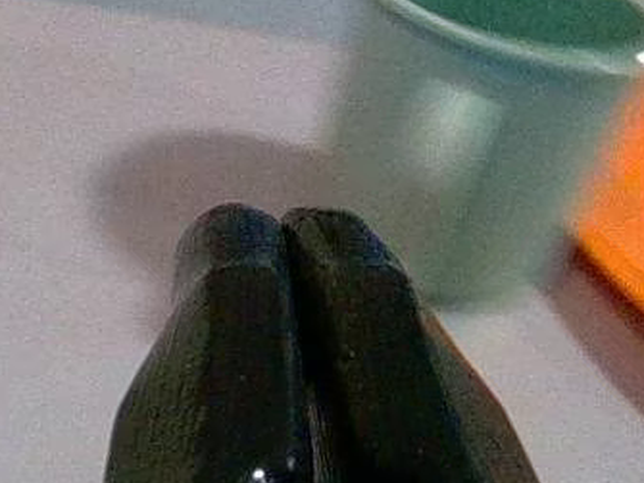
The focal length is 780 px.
Which of the surface at (464, 272) and the surface at (352, 380) is the camera farther from?
A: the surface at (352, 380)
B: the surface at (464, 272)
B

Is the surface at (445, 102) less than 10 cm away from where the picture was taken?
A: Yes
B: No
B

The surface at (504, 6) is how far from the camera?
A: 40.7 cm
B: 24.1 cm
B

depth from camera for the surface at (493, 110)
A: 38.9 cm
B: 4.1 cm
C: 8.7 cm
D: 18.4 cm
D

What is the Euclidean distance between the surface at (464, 272) and the surface at (445, 102)?
A: 20.7 cm
B: 5.4 cm
C: 2.7 cm
D: 10.6 cm
B

Which of the surface at (131, 212) and the surface at (223, 356) is the camera farther from?
A: the surface at (131, 212)
B: the surface at (223, 356)
A

